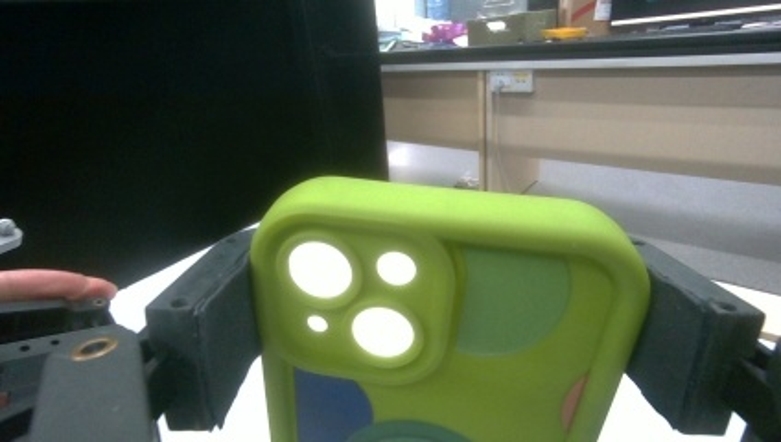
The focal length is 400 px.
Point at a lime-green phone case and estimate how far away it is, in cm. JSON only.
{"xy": [452, 299], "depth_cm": 7.9}
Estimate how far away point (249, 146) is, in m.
1.332
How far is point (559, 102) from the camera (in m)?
1.498
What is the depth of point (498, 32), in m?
1.626
